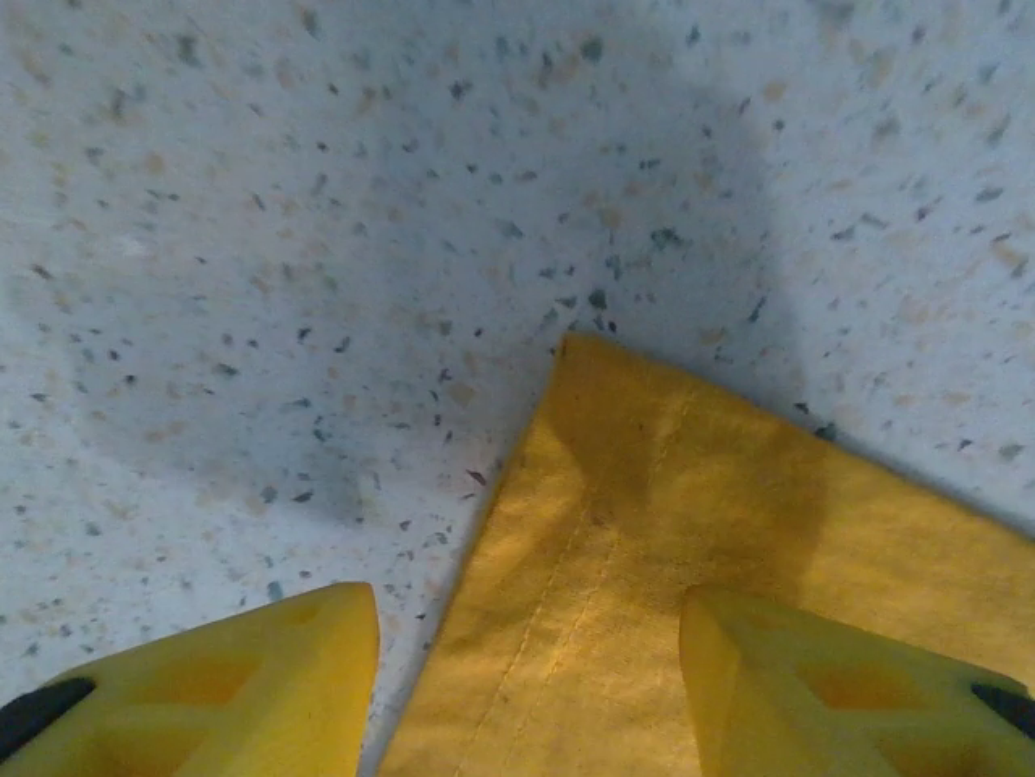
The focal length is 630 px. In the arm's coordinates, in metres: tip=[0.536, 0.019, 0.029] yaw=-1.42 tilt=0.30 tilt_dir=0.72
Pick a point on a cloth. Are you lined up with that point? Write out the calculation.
Cloth: at (649, 486)
Where the gripper would land: (535, 589)
Offset right in the image ~ 0.018 m
Offset up in the image ~ 0.019 m
Image right, in the arm's axes = (cos(yaw), sin(yaw)) = (cos(-1.42), sin(-1.42)) = (0.150, -0.989)
Image up, in the arm's axes = (-sin(yaw), cos(yaw)) = (0.989, 0.150)
Move = offset right * image right + offset up * image up = 0.018 * (0.150, -0.989) + 0.019 * (0.989, 0.150) = (0.021, -0.015) m
Goal = tip + move = (0.536, 0.019) + (0.021, -0.015) = (0.557, 0.004) m
Length of the move = sqrt(0.021**2 + (-0.015)**2) = 0.026 m
Lined up (within 0.02 m)? 0.026 >= 0.02, so no
